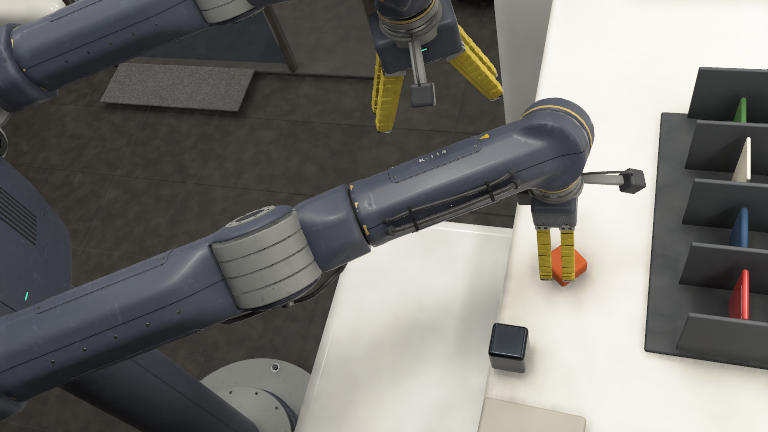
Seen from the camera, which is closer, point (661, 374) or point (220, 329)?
point (661, 374)

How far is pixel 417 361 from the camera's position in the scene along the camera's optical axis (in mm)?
1157

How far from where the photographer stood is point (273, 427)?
6.209ft

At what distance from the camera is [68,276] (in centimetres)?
109.9

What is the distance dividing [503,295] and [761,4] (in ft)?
2.340

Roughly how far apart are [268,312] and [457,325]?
3.812ft

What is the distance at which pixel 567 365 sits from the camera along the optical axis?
3.363ft

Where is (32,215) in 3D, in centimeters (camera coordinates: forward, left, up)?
(104.9, 50.8, 0.1)

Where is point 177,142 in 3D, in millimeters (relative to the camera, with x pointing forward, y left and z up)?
(2666, 759, 270)

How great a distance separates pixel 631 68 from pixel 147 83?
2.064 metres

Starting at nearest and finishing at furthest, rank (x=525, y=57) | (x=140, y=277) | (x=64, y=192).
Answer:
(x=140, y=277), (x=525, y=57), (x=64, y=192)

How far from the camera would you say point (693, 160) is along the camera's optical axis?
3.645 ft

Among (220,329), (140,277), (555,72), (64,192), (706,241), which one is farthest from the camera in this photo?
(64,192)

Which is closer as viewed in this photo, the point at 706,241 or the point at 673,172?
the point at 706,241

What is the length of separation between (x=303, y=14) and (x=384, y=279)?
1.861 metres

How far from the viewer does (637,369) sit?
39.48 inches

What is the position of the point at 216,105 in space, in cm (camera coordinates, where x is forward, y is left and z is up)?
(267.3, 61.7, 40.7)

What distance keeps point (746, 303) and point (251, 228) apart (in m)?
0.624

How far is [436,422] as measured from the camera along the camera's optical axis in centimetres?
110.2

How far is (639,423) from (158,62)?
243.5cm

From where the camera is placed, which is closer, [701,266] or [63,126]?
[701,266]

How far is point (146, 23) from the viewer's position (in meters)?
0.960

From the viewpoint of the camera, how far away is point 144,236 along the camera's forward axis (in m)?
2.476
